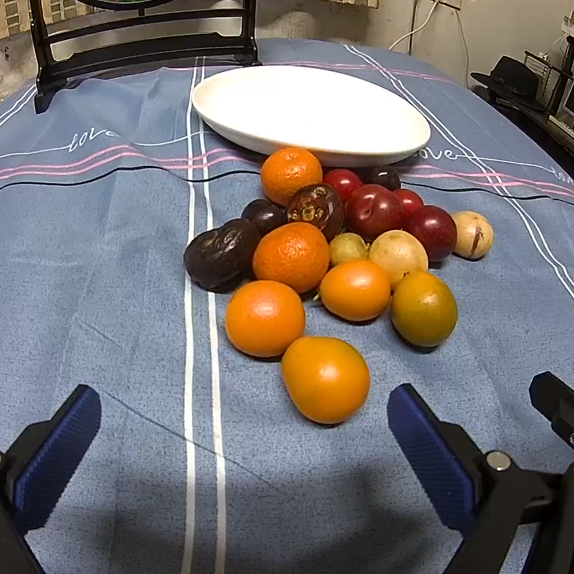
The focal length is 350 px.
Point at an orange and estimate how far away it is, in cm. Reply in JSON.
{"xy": [324, 373], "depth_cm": 13.9}
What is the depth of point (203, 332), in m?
0.185
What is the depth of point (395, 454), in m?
0.140
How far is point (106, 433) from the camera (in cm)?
14.7
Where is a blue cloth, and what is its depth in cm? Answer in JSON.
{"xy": [289, 546], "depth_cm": 11.5}
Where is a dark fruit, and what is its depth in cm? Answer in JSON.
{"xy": [219, 254], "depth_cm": 18.8}
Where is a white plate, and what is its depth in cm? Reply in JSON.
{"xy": [349, 120], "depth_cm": 35.6}
